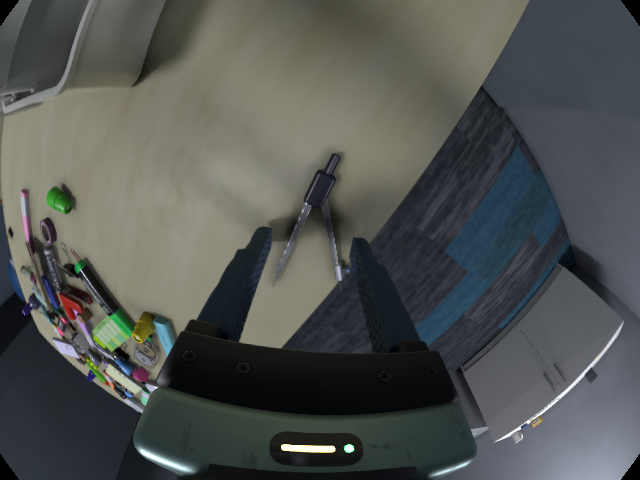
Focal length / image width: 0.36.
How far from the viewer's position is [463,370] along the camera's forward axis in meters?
1.488

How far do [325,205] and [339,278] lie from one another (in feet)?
0.202

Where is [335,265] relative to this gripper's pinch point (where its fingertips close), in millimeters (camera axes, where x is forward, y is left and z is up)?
(11, -18, -18)

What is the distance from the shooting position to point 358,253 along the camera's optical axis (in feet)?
0.476

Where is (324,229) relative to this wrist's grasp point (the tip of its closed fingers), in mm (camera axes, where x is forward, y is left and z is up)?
(6, -9, 10)

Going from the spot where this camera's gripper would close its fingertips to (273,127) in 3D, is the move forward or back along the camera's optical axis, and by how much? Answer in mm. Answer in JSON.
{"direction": "back", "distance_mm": 27}

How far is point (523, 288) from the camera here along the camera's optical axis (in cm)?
120.2

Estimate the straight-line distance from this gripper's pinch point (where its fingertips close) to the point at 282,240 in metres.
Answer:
0.025

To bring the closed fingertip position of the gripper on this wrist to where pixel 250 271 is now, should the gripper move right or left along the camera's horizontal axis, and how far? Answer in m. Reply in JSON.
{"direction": "left", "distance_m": 0.028}

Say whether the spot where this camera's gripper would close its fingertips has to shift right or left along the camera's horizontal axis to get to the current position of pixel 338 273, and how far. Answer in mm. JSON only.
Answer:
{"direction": "right", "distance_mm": 21}

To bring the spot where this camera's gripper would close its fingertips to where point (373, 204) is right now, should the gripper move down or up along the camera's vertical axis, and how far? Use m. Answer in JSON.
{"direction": "up", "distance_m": 0.028}

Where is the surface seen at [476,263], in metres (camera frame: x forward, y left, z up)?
(1.085, -0.872, -0.131)

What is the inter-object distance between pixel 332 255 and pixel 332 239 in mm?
13

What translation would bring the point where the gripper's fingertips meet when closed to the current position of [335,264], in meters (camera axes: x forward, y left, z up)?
(0.011, -0.018, -0.017)

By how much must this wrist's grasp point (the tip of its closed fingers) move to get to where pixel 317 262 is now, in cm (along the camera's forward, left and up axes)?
(1.8, -0.4, -1.6)

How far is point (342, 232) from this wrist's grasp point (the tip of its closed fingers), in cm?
2.5

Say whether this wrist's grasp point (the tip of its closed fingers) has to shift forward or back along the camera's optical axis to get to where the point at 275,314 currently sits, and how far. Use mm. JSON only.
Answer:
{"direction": "forward", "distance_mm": 41}

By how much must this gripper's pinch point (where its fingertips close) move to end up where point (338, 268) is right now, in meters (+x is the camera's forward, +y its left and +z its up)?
(0.011, -0.021, -0.020)

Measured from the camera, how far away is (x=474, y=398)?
4.391 ft
